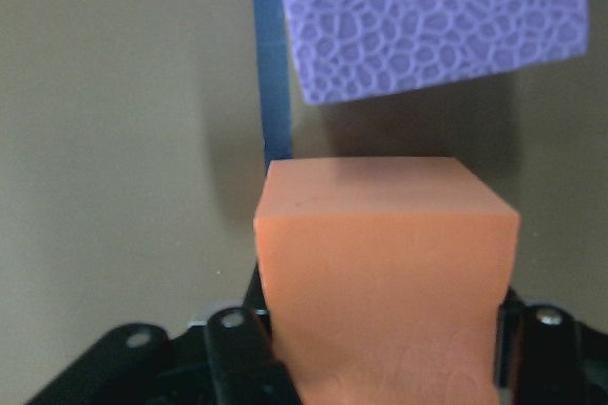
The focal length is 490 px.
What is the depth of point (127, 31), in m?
0.158
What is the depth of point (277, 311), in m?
0.116
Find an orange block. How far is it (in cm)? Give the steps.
Pixel: (385, 252)
Opposite edges: (263, 281), (508, 281)
Apparent span = 508 - 263 = 245 px
Actual span ≈ 5.9 cm
Distance = focal length × actual span / apparent span = 490 × 5.9 / 245 = 11.8 cm
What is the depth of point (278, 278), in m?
0.117
